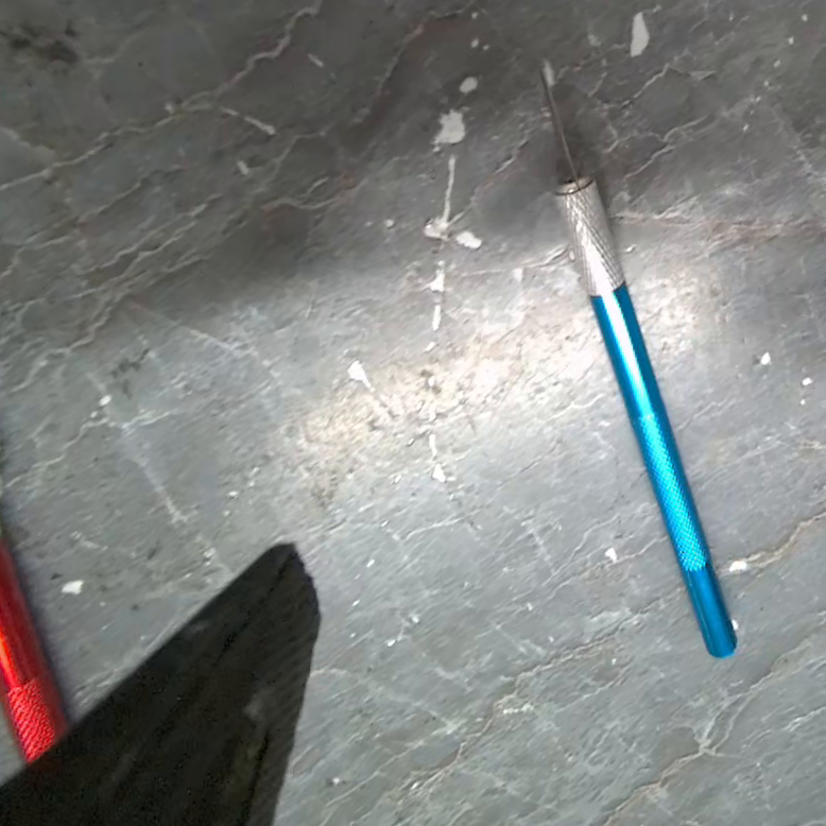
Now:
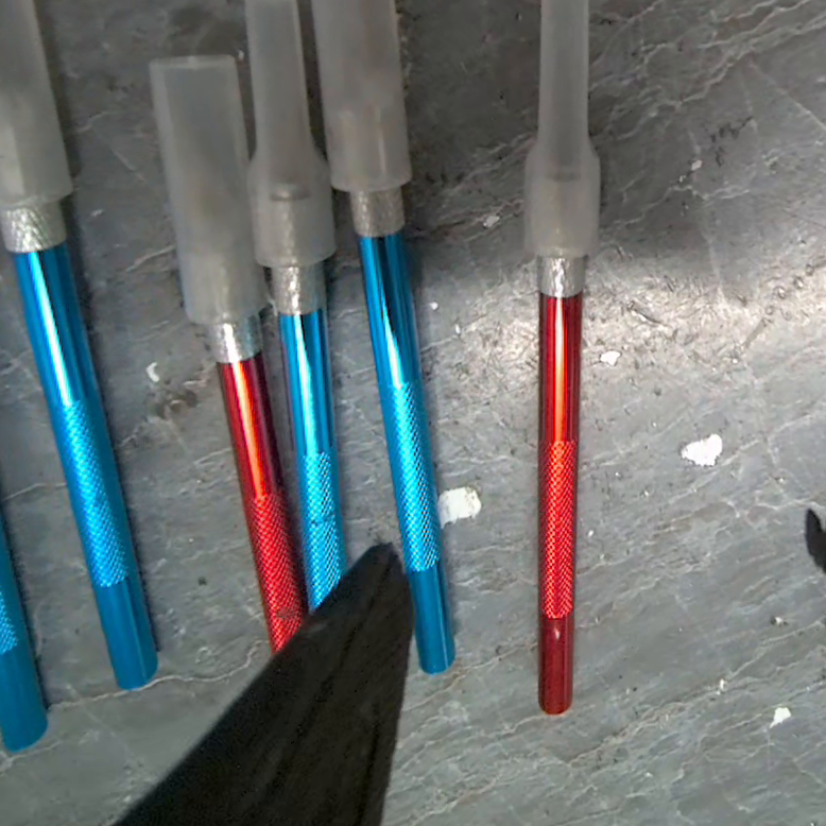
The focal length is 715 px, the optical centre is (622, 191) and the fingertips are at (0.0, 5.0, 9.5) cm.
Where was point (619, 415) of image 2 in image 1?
[101, 637]
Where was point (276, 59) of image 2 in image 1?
out of view
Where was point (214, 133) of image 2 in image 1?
out of view
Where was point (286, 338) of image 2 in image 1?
out of view
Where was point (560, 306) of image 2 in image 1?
out of view
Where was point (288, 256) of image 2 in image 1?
out of view
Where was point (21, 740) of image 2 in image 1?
out of view
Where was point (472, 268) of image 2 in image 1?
out of view
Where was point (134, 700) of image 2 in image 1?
out of view
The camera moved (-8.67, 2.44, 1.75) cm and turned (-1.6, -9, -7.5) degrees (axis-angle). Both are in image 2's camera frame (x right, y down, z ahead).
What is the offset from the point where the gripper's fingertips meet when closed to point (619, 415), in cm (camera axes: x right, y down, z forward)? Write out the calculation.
In image 1: (101, 637)
Lens distortion: small
Without the rotation = (101, 637) rotated by (1.6, 9, 7.5) degrees = (218, 512)
Disparity in x = 218 - 619 = -401 px
Pixels from centre = 218 - 622 = -404 px
Depth = (focal length · move right - pixels from centre · move ahead) / disparity = (715 · (-8.67) - (-404) · 1.75) / (-401) = (-6199.05 - (-707)) / (-401) = -5492.05 / (-401) = 13.7 cm
Right of the camera ≈ -0.1 cm
Down from the camera ≈ 4.0 cm
From the fingertips = (right, down, depth) - fingertips = (-0.1, 4.0, 13.7) - (0.0, 5.0, 9.5) = (-0.1, -1.0, 4.2) cm
Would closing now pinch that exact spot? no
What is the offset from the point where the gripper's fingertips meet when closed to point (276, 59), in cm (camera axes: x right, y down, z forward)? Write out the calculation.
In image 1: out of view, so can't triangulate
Estimated depth ≈ 10.5 cm
Right of the camera = (x - centre x) · depth / focal length = (276 - 622) · 10.5 / 715 = -5.1 cm
Down from the camera = (y - centre y) · depth / focal length = (59 - 191) · 10.5 / 715 = -1.9 cm
From the fingertips = (right, down, depth) - fingertips = (-5.1, -1.9, 10.5) - (0.0, 5.0, 9.5) = (-5.1, -6.9, 1.0) cm
Would closing now pinch that exact spot? no
